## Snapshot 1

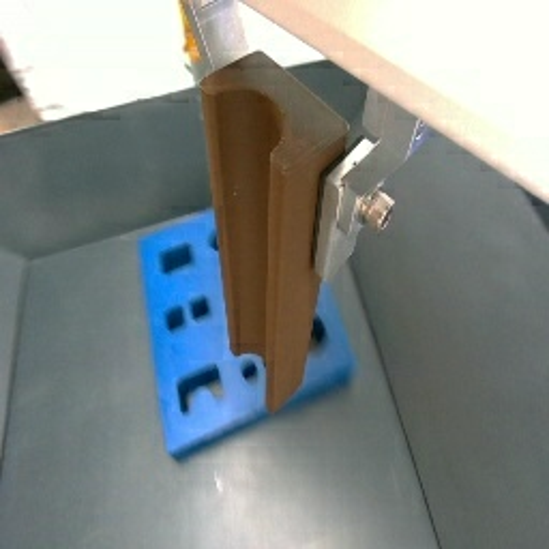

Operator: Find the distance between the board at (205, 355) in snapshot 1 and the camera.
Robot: Somewhere near 405mm.
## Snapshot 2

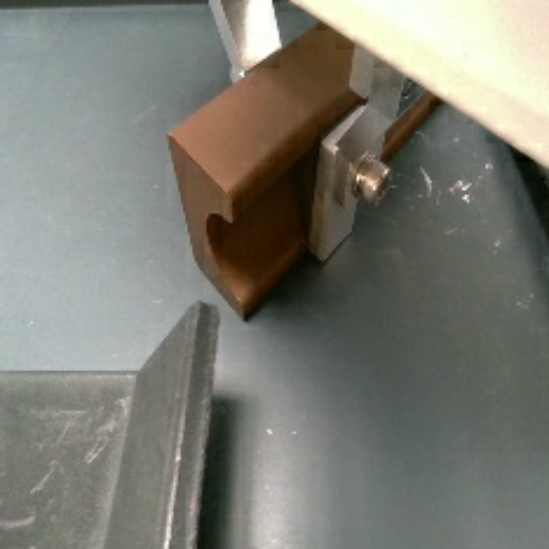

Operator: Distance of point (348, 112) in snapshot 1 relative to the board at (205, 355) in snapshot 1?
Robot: approx 344mm
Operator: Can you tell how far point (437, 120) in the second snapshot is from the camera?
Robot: Around 178mm.
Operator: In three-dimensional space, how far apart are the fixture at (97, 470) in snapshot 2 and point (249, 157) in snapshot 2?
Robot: Around 79mm, point to point.
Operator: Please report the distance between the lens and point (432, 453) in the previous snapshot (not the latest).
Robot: 376mm or so.
